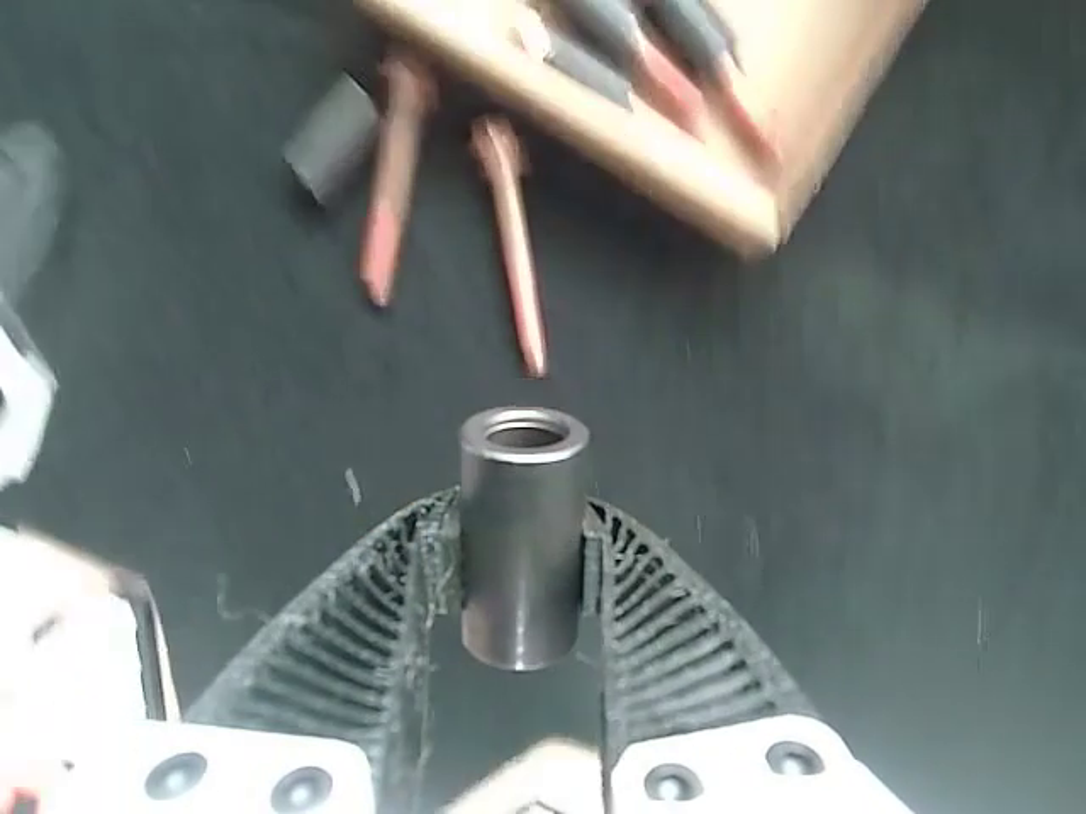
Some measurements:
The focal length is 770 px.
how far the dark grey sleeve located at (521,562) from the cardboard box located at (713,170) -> It's about 16.6 cm.
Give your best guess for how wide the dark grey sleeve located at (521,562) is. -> Probably around 1.9 cm.
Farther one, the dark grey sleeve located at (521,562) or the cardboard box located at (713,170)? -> Probably the cardboard box.
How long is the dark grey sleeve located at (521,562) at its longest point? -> That's around 4.2 cm.
